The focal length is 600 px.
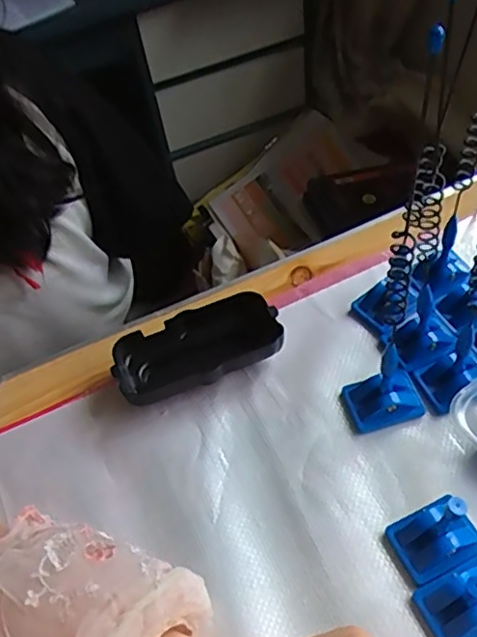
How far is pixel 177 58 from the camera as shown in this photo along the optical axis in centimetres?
105.6

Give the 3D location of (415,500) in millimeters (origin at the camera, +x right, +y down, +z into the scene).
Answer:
(102, 104, 340)

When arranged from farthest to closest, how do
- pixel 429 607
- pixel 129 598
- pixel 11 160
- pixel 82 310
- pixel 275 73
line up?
pixel 275 73 → pixel 82 310 → pixel 11 160 → pixel 429 607 → pixel 129 598

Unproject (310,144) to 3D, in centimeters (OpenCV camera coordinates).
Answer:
(13.8, -33.1, 115.1)

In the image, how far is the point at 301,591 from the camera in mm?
315

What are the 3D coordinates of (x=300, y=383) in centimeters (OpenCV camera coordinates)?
(4.1, 4.3, 39.8)

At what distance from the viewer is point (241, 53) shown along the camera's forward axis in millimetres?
1135

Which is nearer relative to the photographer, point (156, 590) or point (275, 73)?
point (156, 590)

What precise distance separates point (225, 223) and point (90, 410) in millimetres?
838

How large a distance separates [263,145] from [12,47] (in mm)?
552

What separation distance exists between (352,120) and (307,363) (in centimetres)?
98.9

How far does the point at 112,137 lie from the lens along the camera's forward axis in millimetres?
734

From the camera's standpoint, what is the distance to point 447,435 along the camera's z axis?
0.36 m

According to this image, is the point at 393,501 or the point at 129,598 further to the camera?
the point at 393,501

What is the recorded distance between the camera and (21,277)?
65.6 cm

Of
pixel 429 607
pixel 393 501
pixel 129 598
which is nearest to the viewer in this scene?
pixel 129 598

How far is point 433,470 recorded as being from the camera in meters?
0.35

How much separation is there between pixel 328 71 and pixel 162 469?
109.9 centimetres

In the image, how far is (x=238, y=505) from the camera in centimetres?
34.9

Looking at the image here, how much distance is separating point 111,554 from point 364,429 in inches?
6.70

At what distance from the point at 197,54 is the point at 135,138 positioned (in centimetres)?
39.8

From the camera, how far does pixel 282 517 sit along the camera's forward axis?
1.118 feet

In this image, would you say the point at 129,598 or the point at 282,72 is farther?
the point at 282,72
